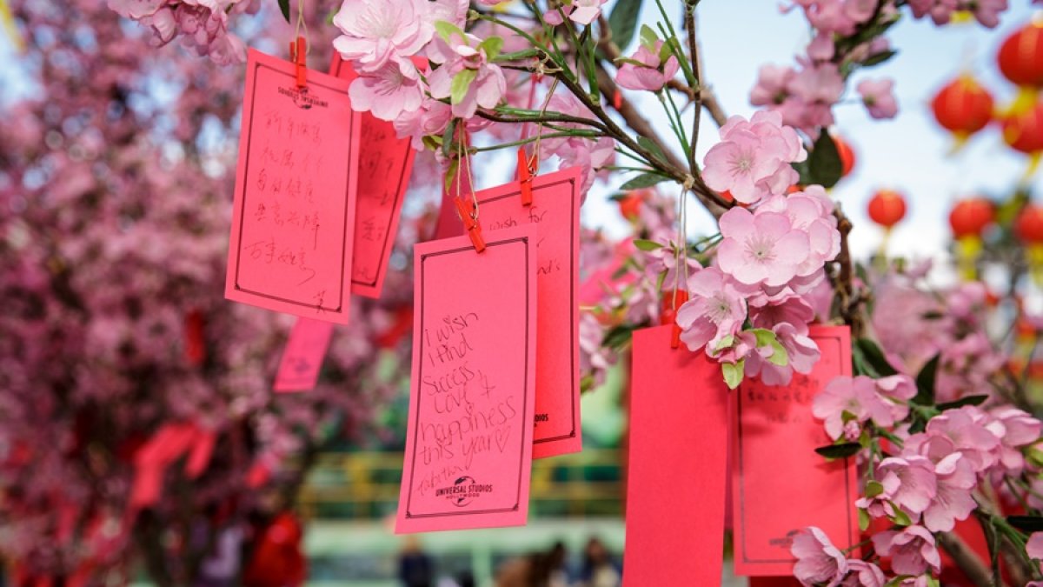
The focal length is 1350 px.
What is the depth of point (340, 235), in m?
0.696
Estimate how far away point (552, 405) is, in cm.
64.5
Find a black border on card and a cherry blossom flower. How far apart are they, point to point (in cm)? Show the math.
Black border on card: pixel (421, 376), depth: about 65.6 cm
Cherry blossom flower: pixel (753, 157), depth: about 63.4 cm
Difference across the image: about 18.9 cm
Depth difference = 65.6 - 63.4 = 2.2 cm
Total distance = sqrt(difference across the image^2 + depth difference^2) = sqrt(18.9^2 + 2.2^2) = 19.0 cm
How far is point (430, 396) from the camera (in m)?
0.653
